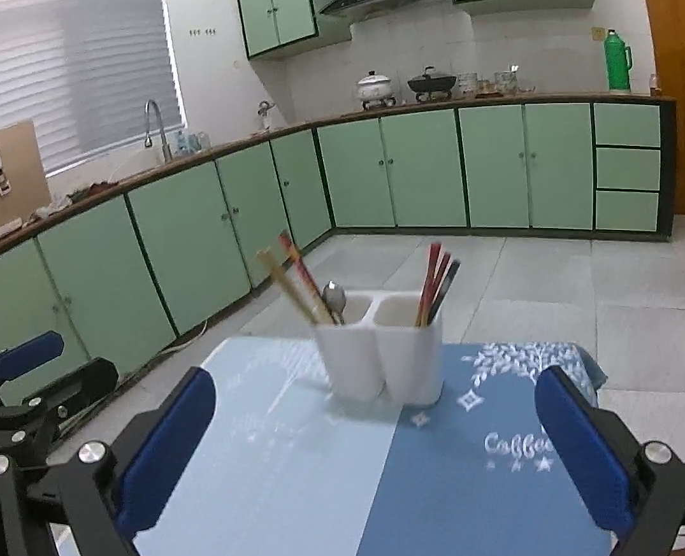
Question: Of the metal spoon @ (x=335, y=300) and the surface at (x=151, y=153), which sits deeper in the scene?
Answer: surface at (x=151, y=153)

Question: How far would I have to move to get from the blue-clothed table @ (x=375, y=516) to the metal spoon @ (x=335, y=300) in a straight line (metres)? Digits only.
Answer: 0.26

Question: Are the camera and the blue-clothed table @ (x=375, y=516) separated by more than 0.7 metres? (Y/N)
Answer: N.

